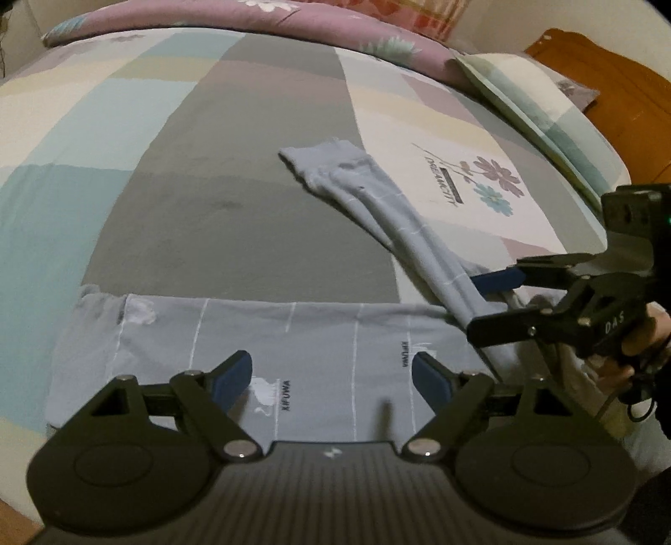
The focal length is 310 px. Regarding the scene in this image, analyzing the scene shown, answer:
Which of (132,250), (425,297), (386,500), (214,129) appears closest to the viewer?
(386,500)

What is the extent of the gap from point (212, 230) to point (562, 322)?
0.246 metres

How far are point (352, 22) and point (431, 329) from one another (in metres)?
0.875

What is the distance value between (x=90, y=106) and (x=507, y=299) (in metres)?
0.563

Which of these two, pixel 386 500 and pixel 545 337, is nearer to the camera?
pixel 386 500

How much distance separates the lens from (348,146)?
33.2 centimetres

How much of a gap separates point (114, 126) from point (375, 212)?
0.318m

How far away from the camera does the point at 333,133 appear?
360 mm

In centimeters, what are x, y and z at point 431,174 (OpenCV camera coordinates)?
(12.9, -14.1, 37.5)

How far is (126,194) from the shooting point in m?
0.222

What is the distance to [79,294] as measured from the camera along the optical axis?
16.2cm

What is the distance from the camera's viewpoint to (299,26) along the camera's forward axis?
2.048 feet

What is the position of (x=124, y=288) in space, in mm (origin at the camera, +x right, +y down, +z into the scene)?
(-141, 4, 179)

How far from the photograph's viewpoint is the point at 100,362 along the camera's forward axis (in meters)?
0.144

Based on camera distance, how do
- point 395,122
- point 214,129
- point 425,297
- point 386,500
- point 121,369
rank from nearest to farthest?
point 386,500
point 121,369
point 425,297
point 214,129
point 395,122

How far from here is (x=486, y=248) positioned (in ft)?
1.049

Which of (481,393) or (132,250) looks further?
(132,250)

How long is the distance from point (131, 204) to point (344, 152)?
0.225 meters

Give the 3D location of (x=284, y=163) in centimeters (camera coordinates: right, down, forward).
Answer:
(-4.8, -12.0, 29.7)

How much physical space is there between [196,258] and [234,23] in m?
0.791

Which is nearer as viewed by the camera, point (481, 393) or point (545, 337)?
point (481, 393)

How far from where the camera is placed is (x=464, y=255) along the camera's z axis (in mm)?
298

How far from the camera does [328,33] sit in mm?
648
